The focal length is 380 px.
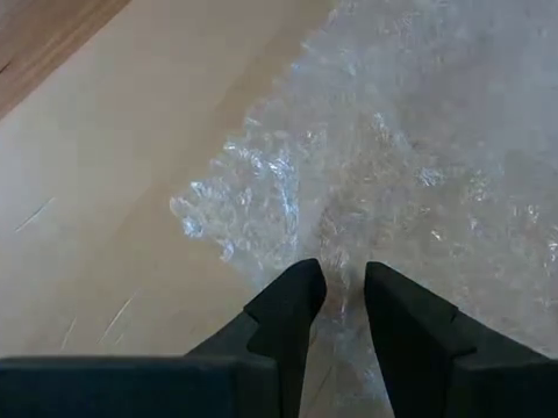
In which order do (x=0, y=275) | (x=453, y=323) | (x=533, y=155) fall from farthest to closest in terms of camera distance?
(x=533, y=155) > (x=0, y=275) > (x=453, y=323)

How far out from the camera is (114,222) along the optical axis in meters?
0.11

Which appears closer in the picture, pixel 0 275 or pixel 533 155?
pixel 0 275

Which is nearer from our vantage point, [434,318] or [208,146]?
[434,318]

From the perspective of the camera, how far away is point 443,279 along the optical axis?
4.73 inches

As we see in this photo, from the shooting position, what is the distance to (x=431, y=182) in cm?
12.9

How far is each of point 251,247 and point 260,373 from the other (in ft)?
0.22

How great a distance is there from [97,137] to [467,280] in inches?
4.95

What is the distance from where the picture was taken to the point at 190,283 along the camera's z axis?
10.6 cm

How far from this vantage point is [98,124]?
116 millimetres

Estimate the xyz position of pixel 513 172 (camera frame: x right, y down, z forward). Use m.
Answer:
(0.087, -0.014, 0.134)

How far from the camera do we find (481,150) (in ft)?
0.45

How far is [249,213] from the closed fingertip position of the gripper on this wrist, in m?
0.03

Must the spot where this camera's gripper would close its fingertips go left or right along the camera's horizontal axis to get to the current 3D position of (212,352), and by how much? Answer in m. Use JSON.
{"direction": "left", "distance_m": 0.028}

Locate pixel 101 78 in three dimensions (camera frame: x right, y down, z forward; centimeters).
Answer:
(-5.5, -4.1, 12.0)

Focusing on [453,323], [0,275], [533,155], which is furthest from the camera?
[533,155]

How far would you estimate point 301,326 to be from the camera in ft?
0.26

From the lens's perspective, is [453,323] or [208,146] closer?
[453,323]

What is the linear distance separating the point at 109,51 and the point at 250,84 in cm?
4.5

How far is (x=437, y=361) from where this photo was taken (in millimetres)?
60

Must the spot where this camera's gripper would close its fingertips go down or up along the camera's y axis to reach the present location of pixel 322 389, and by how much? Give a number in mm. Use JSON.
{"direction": "down", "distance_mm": 31}

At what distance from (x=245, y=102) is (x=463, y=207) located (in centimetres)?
8.4

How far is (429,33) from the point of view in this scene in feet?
0.49

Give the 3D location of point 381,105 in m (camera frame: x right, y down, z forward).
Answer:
(0.038, -0.038, 0.137)

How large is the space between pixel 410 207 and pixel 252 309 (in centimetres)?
7.5

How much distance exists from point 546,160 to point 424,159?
0.168 feet

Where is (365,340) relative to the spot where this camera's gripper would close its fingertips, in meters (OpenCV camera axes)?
(0.009, 0.019, 0.001)
